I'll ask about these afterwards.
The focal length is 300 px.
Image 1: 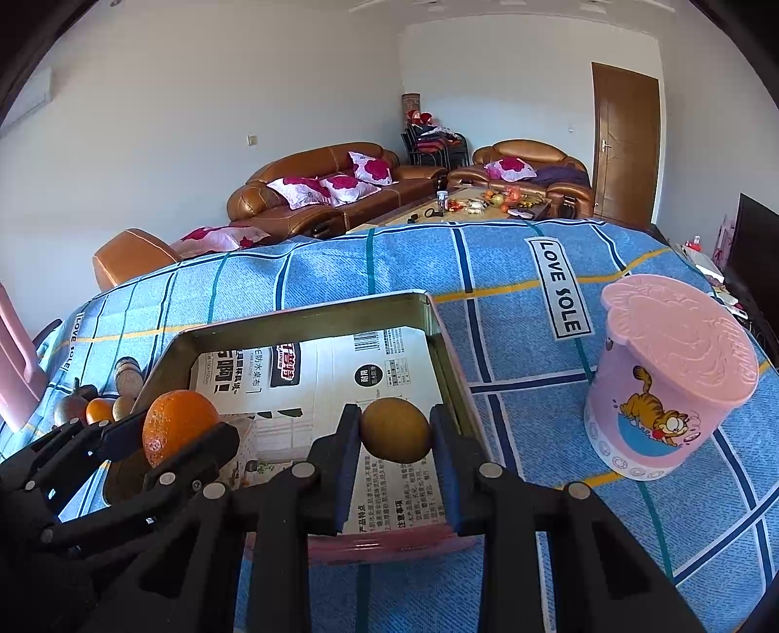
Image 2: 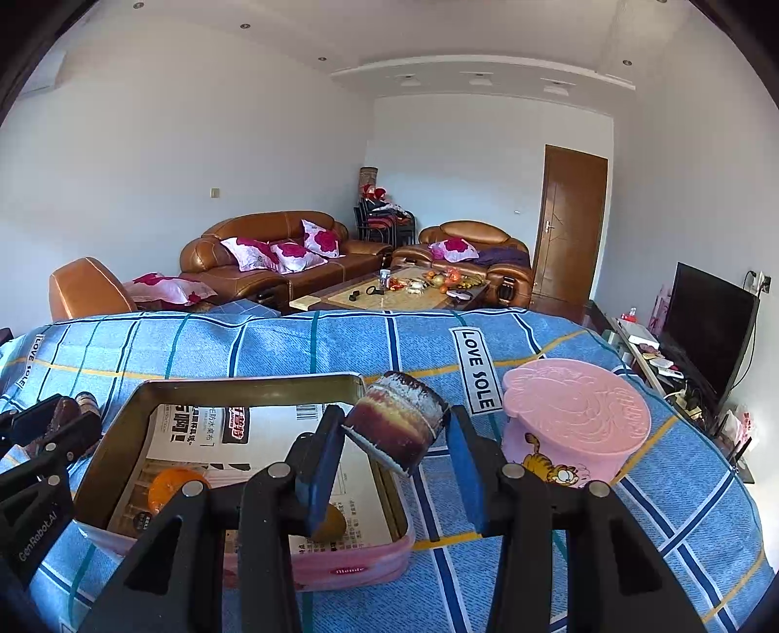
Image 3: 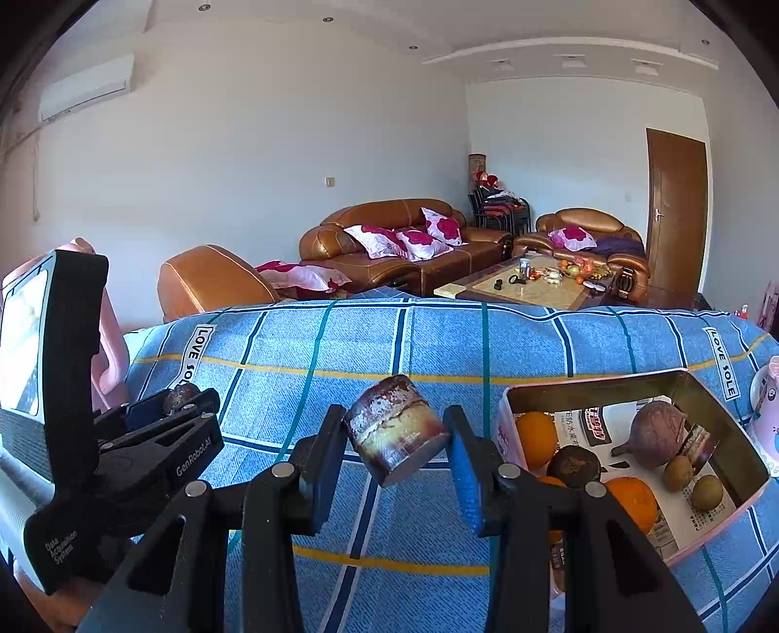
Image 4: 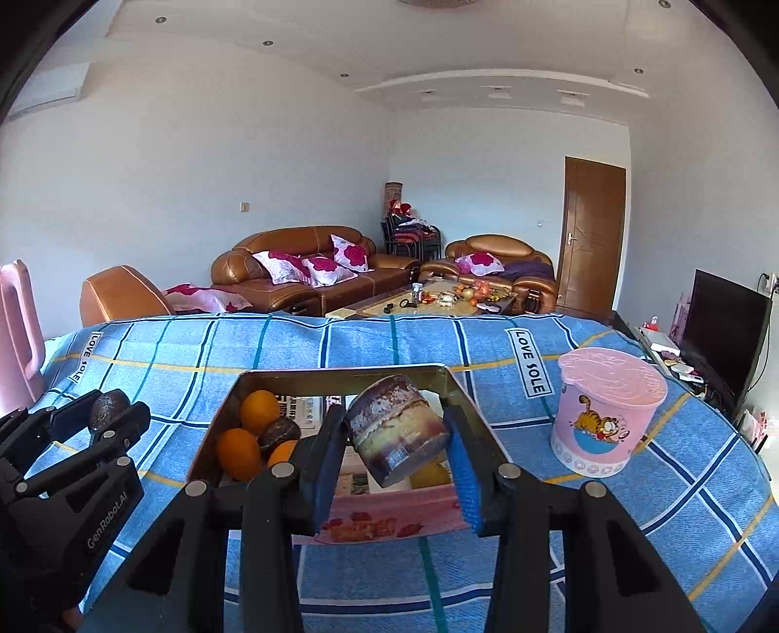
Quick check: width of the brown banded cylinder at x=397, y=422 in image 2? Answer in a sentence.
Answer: For the brown banded cylinder at x=397, y=422 in image 2, the width is 3.0 centimeters.
